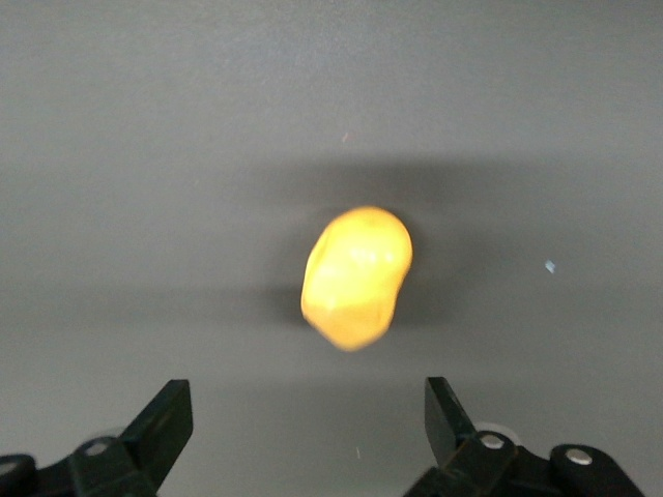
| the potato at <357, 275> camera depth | 235 millimeters |
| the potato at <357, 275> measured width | 59 millimeters |
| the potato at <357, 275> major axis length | 89 millimeters |
